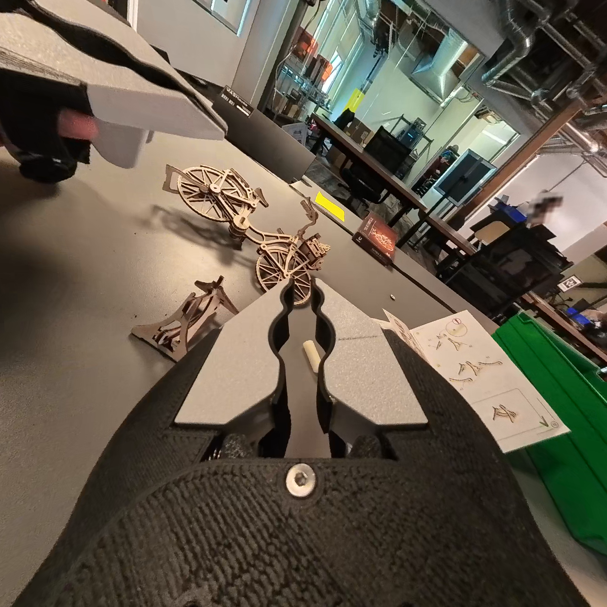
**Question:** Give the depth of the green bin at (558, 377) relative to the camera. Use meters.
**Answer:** 0.322 m

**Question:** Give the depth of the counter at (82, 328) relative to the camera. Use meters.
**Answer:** 0.139 m

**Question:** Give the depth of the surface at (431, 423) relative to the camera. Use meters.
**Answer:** 0.064 m

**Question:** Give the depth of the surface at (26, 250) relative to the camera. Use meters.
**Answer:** 0.151 m

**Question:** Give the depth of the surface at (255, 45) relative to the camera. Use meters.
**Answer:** 3.980 m

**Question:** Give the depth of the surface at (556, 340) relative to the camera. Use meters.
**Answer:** 0.427 m

